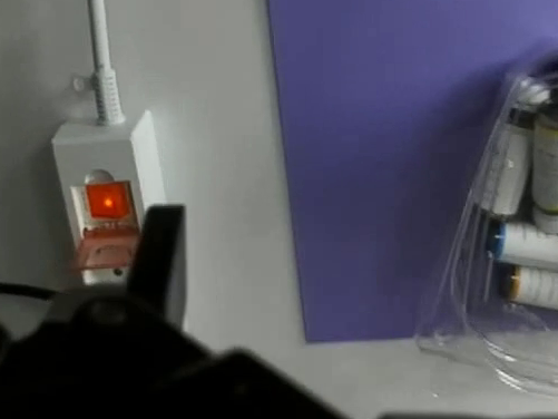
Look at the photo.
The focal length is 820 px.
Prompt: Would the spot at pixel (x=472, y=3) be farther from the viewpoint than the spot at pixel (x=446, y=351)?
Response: No

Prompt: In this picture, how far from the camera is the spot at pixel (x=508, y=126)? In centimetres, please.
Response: About 43.0 cm

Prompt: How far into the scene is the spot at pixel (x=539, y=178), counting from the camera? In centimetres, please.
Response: About 43.3 cm

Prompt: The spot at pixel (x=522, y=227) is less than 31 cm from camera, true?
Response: No

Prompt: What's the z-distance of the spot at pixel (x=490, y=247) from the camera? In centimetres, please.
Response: About 46.5 cm

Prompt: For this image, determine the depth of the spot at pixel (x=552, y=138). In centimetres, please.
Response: About 40.8 cm

